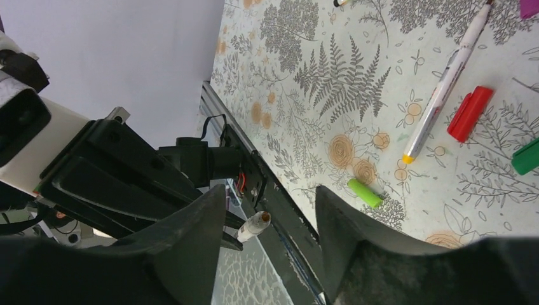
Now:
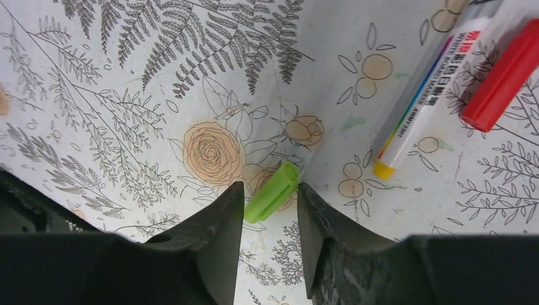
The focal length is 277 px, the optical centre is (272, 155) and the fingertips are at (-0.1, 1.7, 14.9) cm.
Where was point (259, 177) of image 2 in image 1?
[359, 164]
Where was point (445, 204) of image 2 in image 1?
[450, 189]
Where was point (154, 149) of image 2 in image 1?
[317, 147]
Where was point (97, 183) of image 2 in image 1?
[291, 163]
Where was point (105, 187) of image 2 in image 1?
[294, 166]
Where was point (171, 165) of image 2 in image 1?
[323, 155]
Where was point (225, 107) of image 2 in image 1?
[349, 127]
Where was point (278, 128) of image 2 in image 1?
[369, 138]
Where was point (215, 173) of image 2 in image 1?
[340, 161]
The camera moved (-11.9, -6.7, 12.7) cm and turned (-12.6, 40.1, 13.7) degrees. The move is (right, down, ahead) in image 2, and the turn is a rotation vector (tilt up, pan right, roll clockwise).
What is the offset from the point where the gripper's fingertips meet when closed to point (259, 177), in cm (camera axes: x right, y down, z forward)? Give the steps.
Same point in image 1: (359, 164)
Lens distortion: small
Corrected for the turn = (359, 164) rotated by (12.6, -40.1, -13.7) degrees = (149, 102)
Disparity in x = 149 - 259 = -110 px
Pixels from centre = 149 - 272 = -123 px
Depth = (focal length * move right - pixels from centre * move ahead) / disparity = (277 * (-11.9) - (-123) * 12.7) / (-110) = (-3296.3 - (-1562.1)) / (-110) = -1734.2 / (-110) = 15.8 cm
Right of the camera = (x - centre x) * depth / focal length = (259 - 272) * 15.8 / 277 = -0.7 cm
Down from the camera = (y - centre y) * depth / focal length = (177 - 155) * 15.8 / 277 = 1.3 cm
Offset = (right, down, depth) - fingertips = (-0.7, 1.3, 15.8) - (-0.1, 1.7, 14.9) = (-0.6, -0.4, 0.9) cm
Would closing now pinch that exact spot? maybe
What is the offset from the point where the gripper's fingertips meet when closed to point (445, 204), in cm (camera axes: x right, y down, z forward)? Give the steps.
Same point in image 1: (450, 189)
Lens distortion: small
Corrected for the turn = (450, 189) rotated by (12.6, -40.1, -13.7) degrees = (233, 110)
Disparity in x = 233 - 445 = -212 px
Pixels from centre = 233 - 272 = -39 px
Depth = (focal length * move right - pixels from centre * move ahead) / disparity = (277 * (-11.9) - (-39) * 12.7) / (-212) = (-3296.3 - (-495.3)) / (-212) = -2801 / (-212) = 13.2 cm
Right of the camera ~ 8.4 cm
Down from the camera ~ 2.4 cm
Offset = (right, down, depth) - fingertips = (8.4, 2.4, 13.2) - (-0.1, 1.7, 14.9) = (8.5, 0.7, -1.7) cm
Would closing now pinch that exact spot? no
